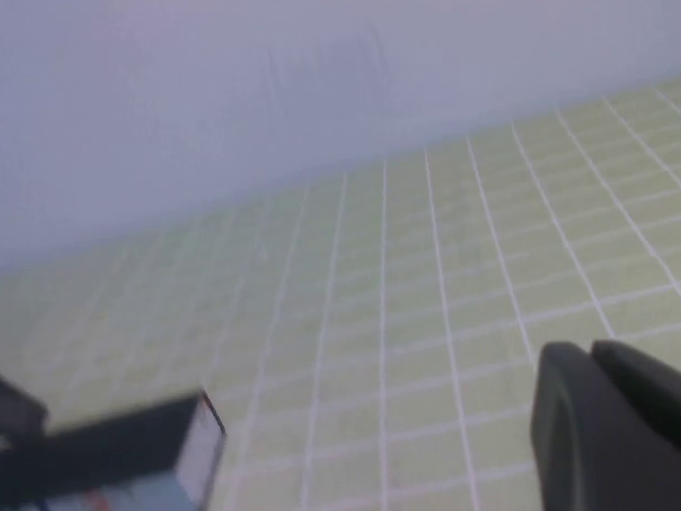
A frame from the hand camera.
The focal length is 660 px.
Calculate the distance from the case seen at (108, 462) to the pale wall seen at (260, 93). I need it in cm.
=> around 46.9cm
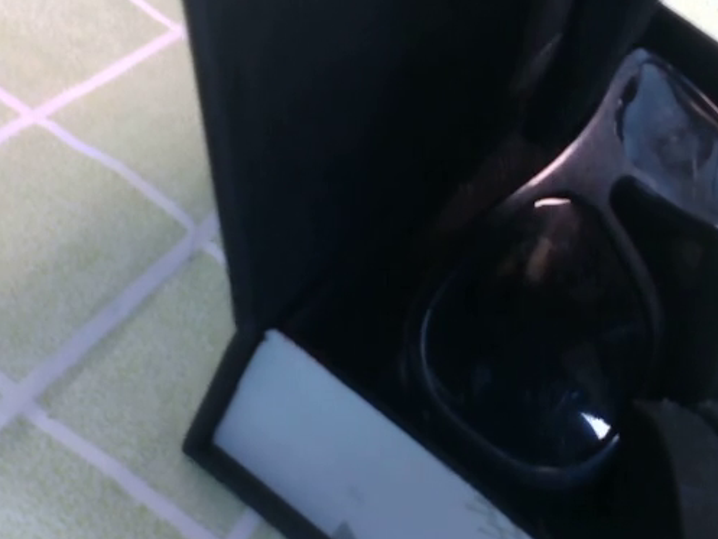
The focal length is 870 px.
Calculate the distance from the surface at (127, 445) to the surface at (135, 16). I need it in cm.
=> around 10.9cm
